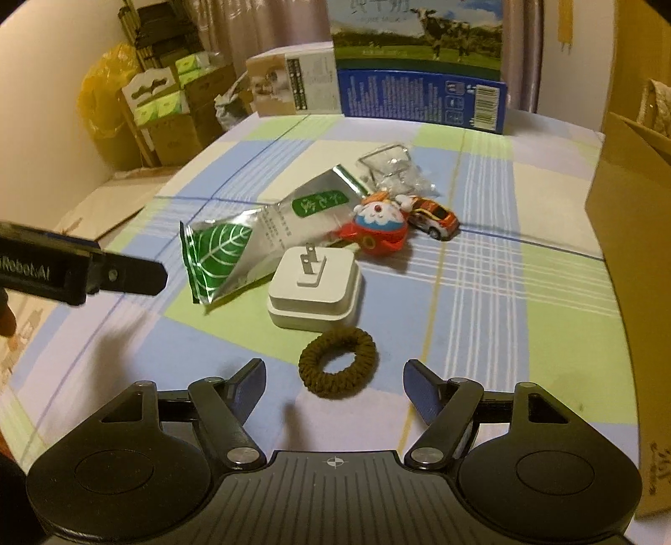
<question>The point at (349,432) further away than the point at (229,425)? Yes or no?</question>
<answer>Yes</answer>
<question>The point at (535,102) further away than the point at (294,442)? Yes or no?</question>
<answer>Yes</answer>
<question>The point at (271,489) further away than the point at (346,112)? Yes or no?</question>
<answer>No</answer>
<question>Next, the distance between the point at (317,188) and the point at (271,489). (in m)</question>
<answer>~0.281 meters</answer>
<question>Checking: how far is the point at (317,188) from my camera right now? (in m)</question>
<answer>~0.295 meters</answer>
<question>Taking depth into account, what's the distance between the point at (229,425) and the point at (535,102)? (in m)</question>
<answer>~1.580 meters</answer>
